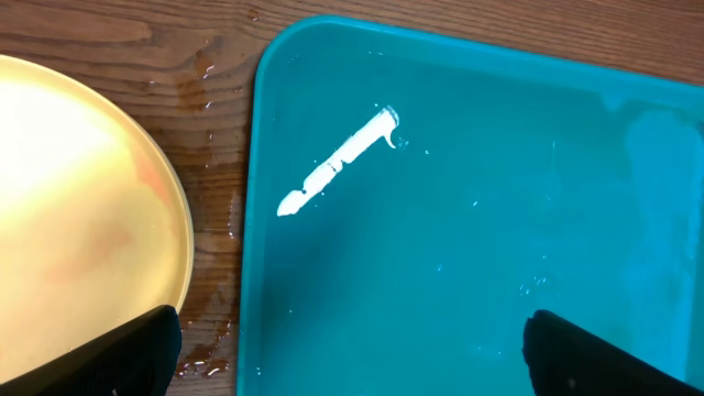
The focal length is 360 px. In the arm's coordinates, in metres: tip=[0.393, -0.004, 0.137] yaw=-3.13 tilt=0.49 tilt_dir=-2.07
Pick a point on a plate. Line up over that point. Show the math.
Plate: pixel (76, 220)
Spot straight below the gripper: (296, 244)
Offset right in the picture ≈ -0.121 m
Offset up in the picture ≈ 0.017 m
Picture right, in the arm's axes = (cos(yaw), sin(yaw)) = (cos(-3.13), sin(-3.13)) = (-1.000, -0.012)
Picture up, in the arm's axes = (-sin(yaw), cos(yaw)) = (0.012, -1.000)
Move = offset right × picture right + offset up × picture up = -0.121 × (-1.000, -0.012) + 0.017 × (0.012, -1.000) = (0.121, -0.016) m
Target = tip + move = (0.393, -0.004) + (0.121, -0.016) = (0.514, -0.020) m
Length of the move = √(0.121² + (-0.016)²) = 0.122 m
Lined up before the move (within 0.02 m)? 0.122 ≥ 0.02, so no
